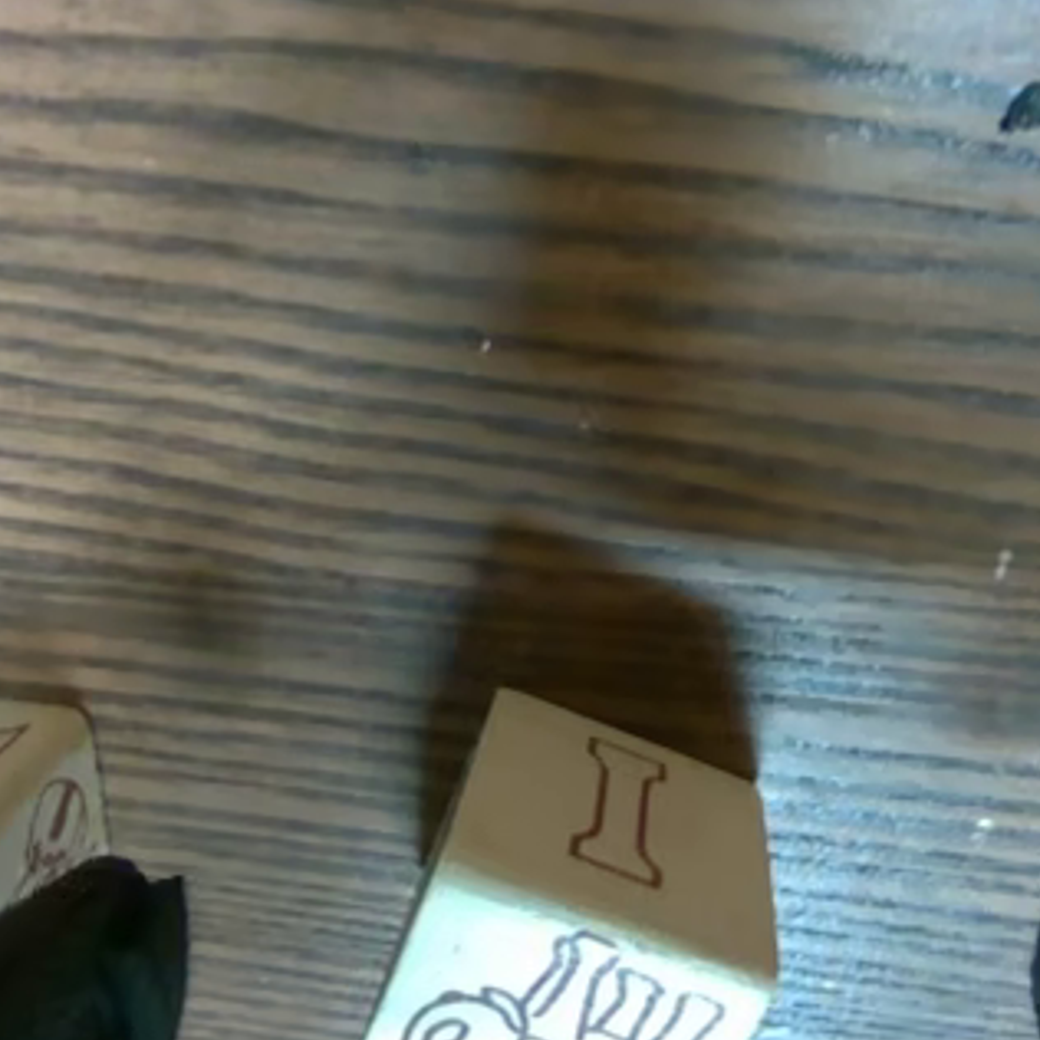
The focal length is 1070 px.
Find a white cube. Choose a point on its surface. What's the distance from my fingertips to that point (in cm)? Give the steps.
Where the fingertips would meet: at (558, 923), depth ≈ 9.5 cm
White cube: at (584, 975), depth ≈ 9.1 cm
Ahead = object depth - fingertip depth = 9.1 - 9.5 = -0.4 cm
Right of the fingertips ≈ 0.2 cm
Down from the fingertips ≈ 0.3 cm
Distance = sqrt(ahead^2 + right^2 + down^2) = sqrt((-0.4)^2 + 0.2^2 + 0.3^2) = 0.5 cm
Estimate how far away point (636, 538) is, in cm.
10.7
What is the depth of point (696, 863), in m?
0.10
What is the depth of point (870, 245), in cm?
9.5
